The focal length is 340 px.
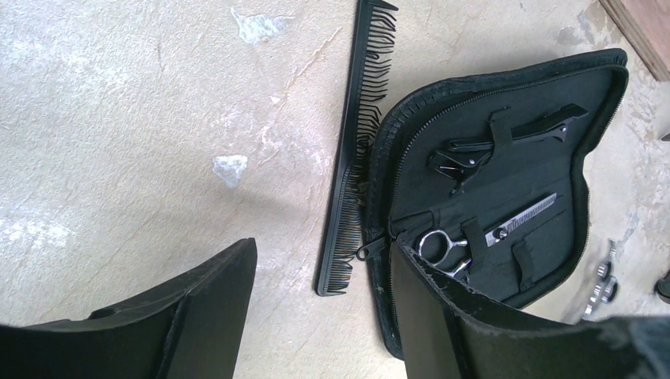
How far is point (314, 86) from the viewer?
0.593 ft

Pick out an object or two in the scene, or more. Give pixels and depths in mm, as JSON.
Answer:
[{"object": "case", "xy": [600, 118], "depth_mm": 261}, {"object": "black comb", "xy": [359, 142], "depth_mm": 198}, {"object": "black hair clip", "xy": [540, 129], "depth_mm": 218}]

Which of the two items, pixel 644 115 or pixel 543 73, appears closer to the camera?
pixel 543 73

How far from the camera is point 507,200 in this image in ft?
0.85

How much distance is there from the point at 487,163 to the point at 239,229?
15.3 cm

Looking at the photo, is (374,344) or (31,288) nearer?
(31,288)

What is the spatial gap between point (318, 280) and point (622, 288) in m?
0.39

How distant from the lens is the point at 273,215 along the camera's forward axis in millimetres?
183

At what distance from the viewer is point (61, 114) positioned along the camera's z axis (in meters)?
0.14

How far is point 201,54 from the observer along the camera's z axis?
154 mm

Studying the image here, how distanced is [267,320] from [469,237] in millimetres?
147

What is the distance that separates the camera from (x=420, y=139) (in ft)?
0.58

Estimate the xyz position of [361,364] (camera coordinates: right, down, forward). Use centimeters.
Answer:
(1.4, 11.8, 23.1)

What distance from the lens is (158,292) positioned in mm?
87

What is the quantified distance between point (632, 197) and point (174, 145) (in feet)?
1.45

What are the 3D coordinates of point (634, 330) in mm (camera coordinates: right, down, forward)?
(29, 14, 33)

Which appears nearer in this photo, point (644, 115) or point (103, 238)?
point (103, 238)

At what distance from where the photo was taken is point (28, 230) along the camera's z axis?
0.14 metres
